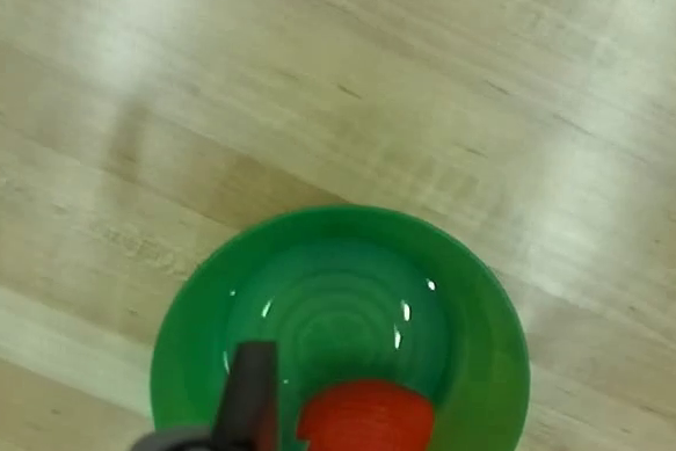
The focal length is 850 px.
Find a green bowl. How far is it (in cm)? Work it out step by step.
Position in the image: (344, 282)
Endpoints: (191, 276), (519, 436)
Apparent size = √((519 − 191)² + (436 − 276)²) = 365 px
Real size ≈ 12.5 cm
Distance = focal length × real size / apparent size = 850 × 12.5 / 365 = 29.1 cm
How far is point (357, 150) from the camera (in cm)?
29.8
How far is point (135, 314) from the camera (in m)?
0.31
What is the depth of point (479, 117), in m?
0.30
